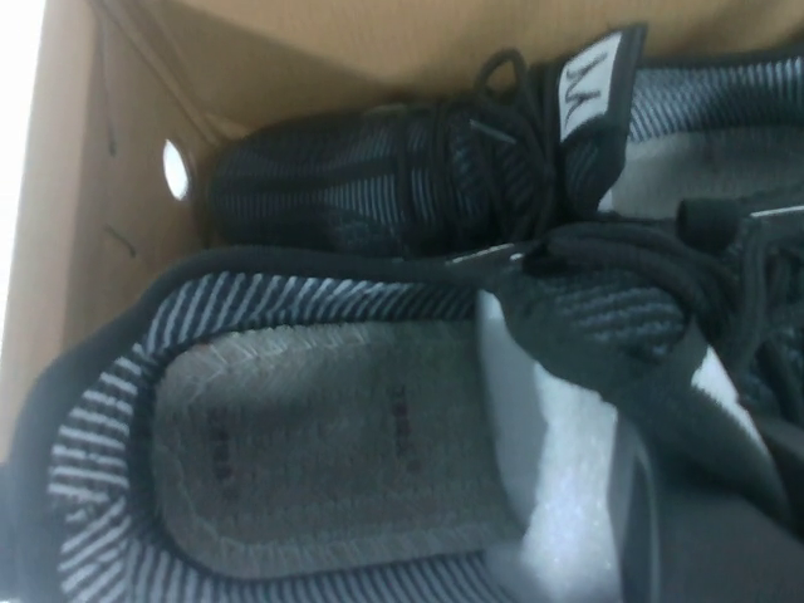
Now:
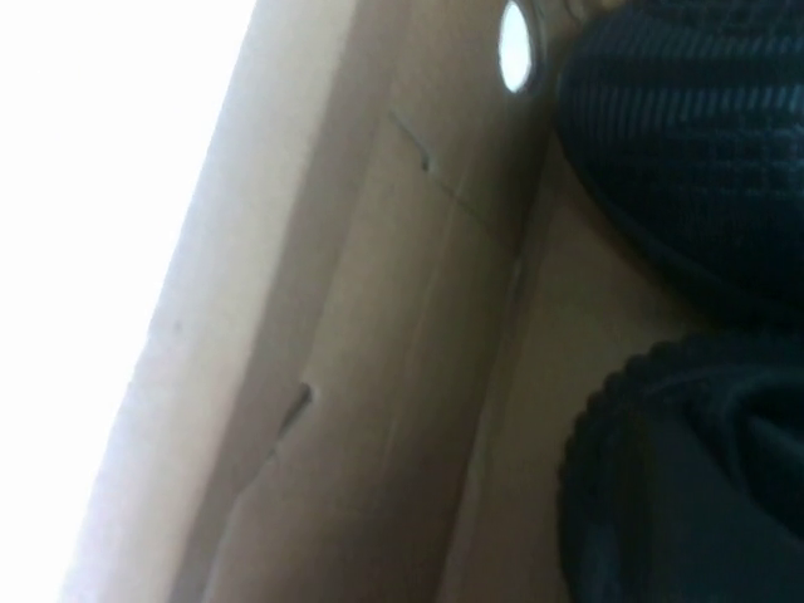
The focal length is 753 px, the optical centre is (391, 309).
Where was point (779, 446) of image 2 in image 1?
on the gripper
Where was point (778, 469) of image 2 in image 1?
on the gripper
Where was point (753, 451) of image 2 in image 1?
on the gripper
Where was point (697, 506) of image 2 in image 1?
on the gripper
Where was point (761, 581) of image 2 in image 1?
on the gripper
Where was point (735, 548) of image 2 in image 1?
on the gripper
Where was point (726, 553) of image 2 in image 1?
on the gripper
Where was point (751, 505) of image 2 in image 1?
on the gripper
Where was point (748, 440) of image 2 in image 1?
on the gripper
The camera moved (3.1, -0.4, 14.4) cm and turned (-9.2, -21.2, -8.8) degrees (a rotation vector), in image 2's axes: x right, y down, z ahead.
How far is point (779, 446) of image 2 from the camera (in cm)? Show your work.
Match in image 1: it moves with the camera, so can't triangulate
Estimated depth ≈ 9.6 cm
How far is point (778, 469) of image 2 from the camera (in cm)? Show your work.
Match in image 1: it moves with the camera, so can't triangulate
Estimated depth ≈ 9.2 cm
